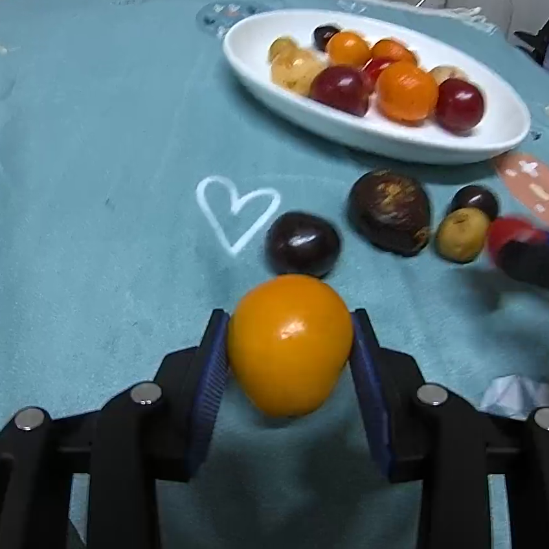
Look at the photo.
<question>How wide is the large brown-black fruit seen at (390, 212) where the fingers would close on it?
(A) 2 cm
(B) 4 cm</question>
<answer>(B) 4 cm</answer>
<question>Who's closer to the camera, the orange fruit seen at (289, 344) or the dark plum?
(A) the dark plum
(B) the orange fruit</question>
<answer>(B) the orange fruit</answer>
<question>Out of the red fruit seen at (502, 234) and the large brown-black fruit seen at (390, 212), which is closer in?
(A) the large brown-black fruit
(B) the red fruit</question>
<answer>(B) the red fruit</answer>
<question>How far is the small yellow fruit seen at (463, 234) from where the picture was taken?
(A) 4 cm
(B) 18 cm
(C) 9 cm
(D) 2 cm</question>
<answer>(B) 18 cm</answer>
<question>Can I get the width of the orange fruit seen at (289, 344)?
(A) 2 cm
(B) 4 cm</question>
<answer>(B) 4 cm</answer>
